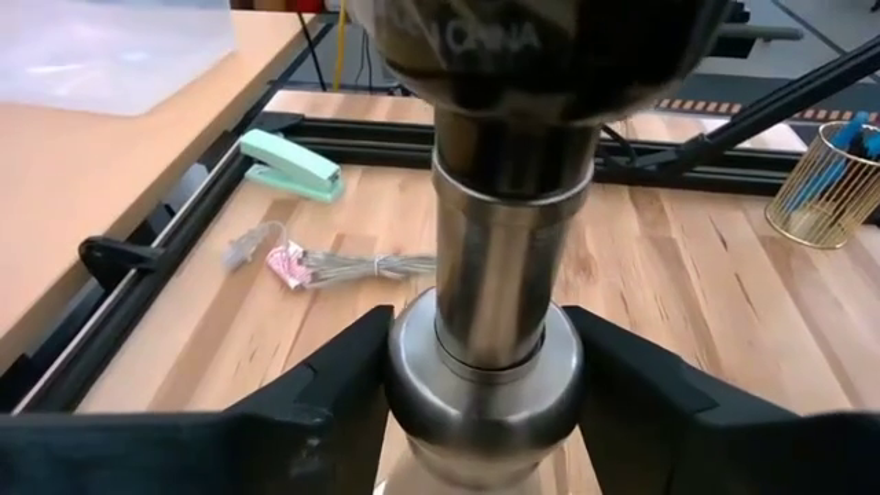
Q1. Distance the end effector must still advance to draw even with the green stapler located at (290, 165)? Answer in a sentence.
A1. Along where the gripper points, the separation between its tips and the green stapler located at (290, 165) is 33.6 centimeters.

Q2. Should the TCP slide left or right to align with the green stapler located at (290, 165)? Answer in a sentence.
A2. Horizontally, the green stapler located at (290, 165) is offset from the gripper to the left.

